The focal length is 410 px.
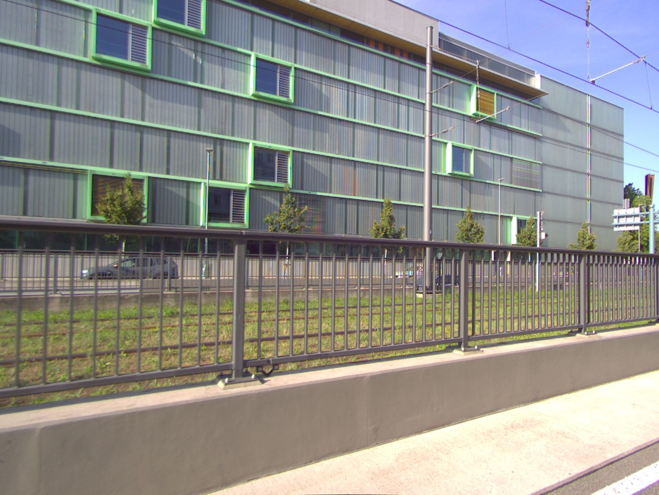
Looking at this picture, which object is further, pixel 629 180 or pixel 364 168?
pixel 629 180

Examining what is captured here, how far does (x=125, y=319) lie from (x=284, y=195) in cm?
2268

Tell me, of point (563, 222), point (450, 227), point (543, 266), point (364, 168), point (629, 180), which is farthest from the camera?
point (629, 180)

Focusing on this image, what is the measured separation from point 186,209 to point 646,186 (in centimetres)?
7997

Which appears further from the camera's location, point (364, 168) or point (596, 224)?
point (596, 224)

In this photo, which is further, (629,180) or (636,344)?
(629,180)

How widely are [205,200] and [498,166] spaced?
3714cm

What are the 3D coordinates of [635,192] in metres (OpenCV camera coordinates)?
(51.61, -8.83, 65.47)

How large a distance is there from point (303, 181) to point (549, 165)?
3730cm

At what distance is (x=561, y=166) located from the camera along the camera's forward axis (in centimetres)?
5601

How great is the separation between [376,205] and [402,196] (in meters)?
3.40

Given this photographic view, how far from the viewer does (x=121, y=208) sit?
25253 mm

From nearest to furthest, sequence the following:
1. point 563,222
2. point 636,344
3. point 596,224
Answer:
point 636,344
point 563,222
point 596,224

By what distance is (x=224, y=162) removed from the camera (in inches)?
1333

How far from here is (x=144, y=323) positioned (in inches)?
312

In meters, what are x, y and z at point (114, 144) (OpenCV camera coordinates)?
(-15.44, -7.13, 30.22)

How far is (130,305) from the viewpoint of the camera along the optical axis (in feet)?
33.8

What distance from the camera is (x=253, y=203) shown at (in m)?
34.9

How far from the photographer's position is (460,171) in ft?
150

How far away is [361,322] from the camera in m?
8.15

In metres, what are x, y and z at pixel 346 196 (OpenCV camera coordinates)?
(1.66, -4.69, 39.19)

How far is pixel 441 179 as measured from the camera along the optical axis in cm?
4513

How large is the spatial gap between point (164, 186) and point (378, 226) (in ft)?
55.8
